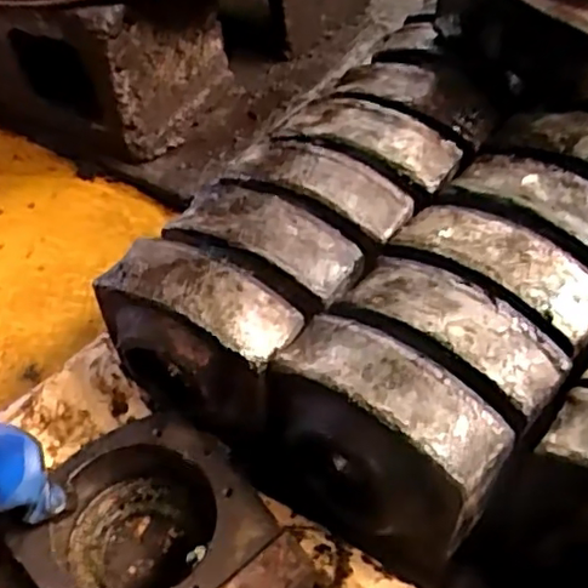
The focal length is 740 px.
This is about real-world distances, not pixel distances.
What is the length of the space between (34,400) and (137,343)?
167 millimetres

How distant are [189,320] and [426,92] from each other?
29.9 centimetres

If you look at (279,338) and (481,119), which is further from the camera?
(481,119)

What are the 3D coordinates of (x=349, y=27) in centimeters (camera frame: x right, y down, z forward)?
(7.3, -35.3, 100.4)

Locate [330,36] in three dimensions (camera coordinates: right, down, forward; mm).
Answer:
(47, -338, 997)

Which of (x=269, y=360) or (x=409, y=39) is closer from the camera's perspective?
(x=269, y=360)

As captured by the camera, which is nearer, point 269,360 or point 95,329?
point 269,360

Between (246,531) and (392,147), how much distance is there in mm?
328

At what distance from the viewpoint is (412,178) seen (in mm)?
603

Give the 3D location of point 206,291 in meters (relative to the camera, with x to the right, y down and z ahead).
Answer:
(-0.062, -0.001, 0.518)

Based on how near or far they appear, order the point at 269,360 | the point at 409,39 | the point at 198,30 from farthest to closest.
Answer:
the point at 198,30
the point at 409,39
the point at 269,360

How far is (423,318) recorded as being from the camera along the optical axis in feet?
1.627

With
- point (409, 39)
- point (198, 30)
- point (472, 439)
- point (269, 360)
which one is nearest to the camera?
point (472, 439)

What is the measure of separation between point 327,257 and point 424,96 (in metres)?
0.189

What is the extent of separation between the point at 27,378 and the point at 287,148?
0.333 m

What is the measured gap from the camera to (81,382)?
25.24 inches

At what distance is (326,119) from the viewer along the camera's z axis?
0.648 meters

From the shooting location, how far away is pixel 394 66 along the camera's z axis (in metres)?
0.683

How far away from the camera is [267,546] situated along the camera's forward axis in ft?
1.636

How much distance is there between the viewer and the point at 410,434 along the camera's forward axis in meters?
0.438

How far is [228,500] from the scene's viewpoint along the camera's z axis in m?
0.526

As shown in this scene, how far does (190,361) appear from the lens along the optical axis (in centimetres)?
50.9

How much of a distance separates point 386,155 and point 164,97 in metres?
0.357
